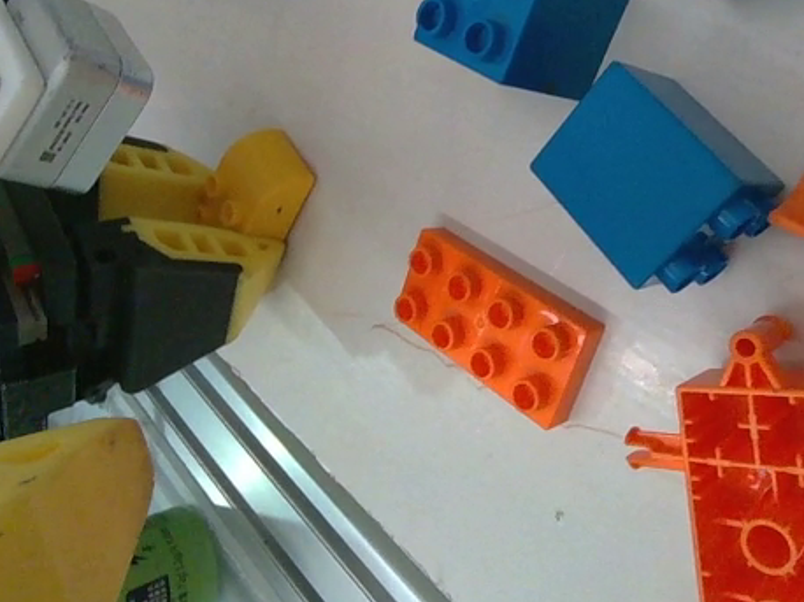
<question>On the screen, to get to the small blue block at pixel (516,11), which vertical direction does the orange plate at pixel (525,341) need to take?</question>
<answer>Up</answer>
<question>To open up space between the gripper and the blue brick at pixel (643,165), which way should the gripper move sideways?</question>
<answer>Left</answer>
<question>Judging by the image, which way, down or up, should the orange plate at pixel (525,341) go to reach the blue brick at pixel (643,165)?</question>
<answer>Up</answer>
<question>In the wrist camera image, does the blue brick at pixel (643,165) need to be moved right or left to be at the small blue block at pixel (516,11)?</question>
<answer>Left</answer>
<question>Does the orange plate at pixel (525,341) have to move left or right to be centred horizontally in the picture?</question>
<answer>Left</answer>
